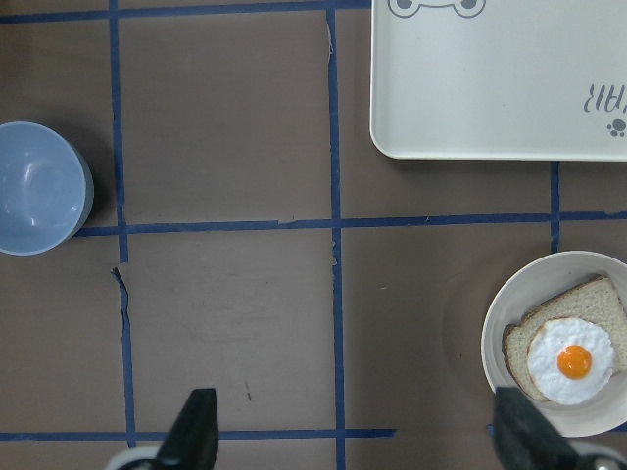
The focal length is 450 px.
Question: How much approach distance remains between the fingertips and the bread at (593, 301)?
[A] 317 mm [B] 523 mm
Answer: [A]

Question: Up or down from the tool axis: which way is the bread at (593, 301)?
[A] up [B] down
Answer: [B]

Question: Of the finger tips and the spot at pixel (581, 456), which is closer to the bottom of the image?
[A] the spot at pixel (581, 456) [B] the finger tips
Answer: [A]

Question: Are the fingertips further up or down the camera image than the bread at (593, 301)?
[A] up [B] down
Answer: [B]

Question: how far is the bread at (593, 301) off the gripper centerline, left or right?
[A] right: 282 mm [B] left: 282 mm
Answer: [A]

